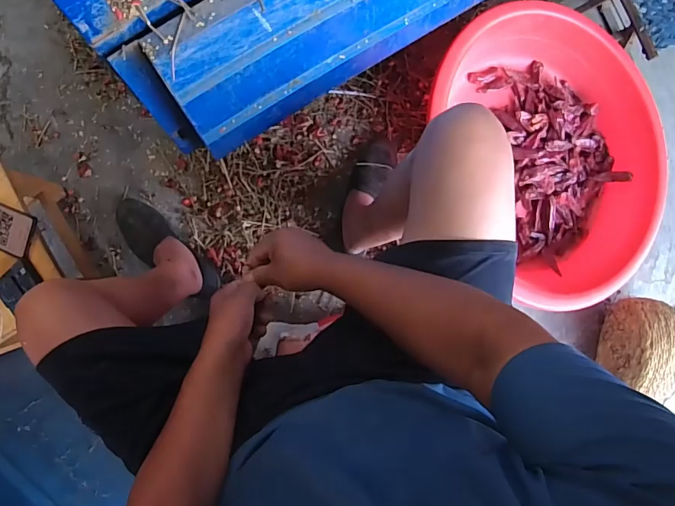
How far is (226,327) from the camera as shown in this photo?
51.3cm

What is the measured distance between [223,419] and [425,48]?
0.939m

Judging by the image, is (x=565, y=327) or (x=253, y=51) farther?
(x=565, y=327)

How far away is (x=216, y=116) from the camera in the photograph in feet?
1.922

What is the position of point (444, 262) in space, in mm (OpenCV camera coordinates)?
(124, 13, 531)

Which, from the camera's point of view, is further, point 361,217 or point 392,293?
point 361,217

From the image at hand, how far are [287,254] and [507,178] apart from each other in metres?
0.287

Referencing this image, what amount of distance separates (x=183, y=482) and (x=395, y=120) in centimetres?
86.2

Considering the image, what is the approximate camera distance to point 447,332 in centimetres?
43.4

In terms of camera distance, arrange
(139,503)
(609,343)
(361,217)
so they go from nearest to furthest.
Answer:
(139,503), (361,217), (609,343)

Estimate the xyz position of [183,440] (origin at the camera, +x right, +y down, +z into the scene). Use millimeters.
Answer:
(-153, 204, 449)

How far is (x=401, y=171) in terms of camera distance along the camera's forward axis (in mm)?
667

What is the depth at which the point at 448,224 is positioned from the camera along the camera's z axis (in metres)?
0.542

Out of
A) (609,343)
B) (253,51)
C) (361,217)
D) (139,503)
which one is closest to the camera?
(139,503)

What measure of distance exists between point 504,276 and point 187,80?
1.416 ft

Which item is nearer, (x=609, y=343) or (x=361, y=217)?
(x=361, y=217)

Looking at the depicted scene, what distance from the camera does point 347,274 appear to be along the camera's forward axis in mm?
507

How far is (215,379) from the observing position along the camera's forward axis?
49.2 centimetres

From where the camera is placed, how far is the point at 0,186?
0.624m

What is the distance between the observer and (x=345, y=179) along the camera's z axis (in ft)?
3.356

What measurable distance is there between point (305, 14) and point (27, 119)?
814mm

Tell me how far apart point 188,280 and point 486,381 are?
618 millimetres

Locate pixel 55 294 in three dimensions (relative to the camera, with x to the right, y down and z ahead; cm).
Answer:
(-34.9, 6.1, 51.0)
